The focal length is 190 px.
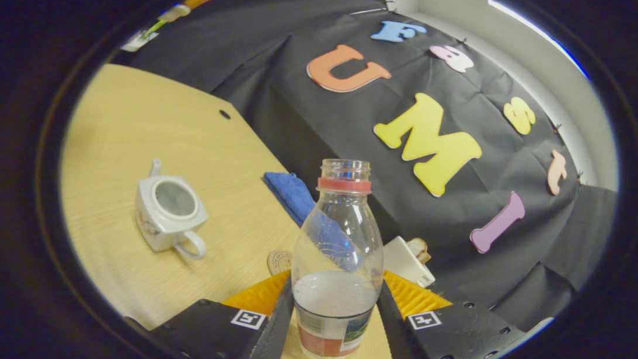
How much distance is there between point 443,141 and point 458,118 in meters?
0.155

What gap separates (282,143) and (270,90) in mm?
273

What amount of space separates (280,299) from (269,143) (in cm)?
73.2

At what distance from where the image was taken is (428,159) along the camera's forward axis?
62.7 centimetres

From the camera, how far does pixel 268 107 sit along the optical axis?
2.395 feet

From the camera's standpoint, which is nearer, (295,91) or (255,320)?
(255,320)

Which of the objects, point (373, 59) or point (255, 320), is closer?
point (255, 320)

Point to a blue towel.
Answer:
[292,195]

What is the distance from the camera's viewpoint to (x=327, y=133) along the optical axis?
708mm

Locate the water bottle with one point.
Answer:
[337, 259]

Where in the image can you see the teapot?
(168, 212)

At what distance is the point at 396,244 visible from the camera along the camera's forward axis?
1.783ft

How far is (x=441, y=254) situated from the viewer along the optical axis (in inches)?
22.59

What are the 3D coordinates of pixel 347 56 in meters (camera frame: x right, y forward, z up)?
(0.108, 0.685, 0.622)

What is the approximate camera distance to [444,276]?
1.818 feet

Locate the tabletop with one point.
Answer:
[109, 148]

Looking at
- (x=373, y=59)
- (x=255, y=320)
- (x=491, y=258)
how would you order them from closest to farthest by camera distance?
(x=255, y=320) < (x=491, y=258) < (x=373, y=59)

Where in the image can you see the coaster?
[279,261]

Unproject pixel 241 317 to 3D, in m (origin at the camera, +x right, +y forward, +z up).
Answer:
(-0.036, 0.056, -0.065)

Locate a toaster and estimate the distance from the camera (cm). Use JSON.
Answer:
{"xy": [408, 260], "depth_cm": 42.2}

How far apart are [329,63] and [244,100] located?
1.313 ft

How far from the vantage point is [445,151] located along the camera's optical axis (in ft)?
1.991

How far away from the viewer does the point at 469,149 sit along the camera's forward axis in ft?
1.893
